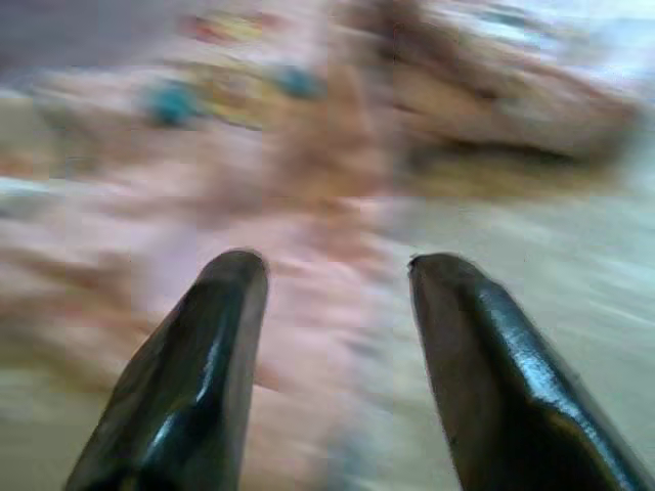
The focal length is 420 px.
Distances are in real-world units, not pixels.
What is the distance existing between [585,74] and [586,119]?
3.2 cm

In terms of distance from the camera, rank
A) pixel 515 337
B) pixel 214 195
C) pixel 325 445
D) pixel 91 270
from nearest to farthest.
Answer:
pixel 515 337 → pixel 325 445 → pixel 91 270 → pixel 214 195

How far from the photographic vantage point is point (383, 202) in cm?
28.7

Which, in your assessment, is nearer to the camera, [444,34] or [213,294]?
[213,294]

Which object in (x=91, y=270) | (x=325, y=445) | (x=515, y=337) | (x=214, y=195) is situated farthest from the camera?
(x=214, y=195)

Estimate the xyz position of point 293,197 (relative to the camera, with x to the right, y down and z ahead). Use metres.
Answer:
(-0.020, -0.031, 0.278)

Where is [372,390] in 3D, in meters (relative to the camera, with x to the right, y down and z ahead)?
(0.024, 0.071, 0.195)

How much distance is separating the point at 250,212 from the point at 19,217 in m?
0.135

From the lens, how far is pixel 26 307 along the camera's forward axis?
24.2 cm

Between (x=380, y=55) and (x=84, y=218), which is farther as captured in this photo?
(x=380, y=55)

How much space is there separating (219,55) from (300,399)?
0.282 meters

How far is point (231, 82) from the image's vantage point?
30.2 centimetres

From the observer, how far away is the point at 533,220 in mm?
297

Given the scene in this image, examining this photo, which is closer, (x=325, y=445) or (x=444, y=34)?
(x=325, y=445)

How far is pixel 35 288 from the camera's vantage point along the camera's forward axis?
23.7cm

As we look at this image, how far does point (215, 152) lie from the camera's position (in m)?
0.284

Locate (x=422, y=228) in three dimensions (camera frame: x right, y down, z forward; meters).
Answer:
(0.067, -0.010, 0.270)

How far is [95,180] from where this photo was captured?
0.269 meters

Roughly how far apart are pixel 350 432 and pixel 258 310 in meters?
0.123

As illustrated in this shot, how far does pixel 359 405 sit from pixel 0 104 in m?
0.343

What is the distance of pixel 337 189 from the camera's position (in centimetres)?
28.8

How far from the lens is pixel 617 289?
25.9 cm

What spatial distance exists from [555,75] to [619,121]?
0.059 metres
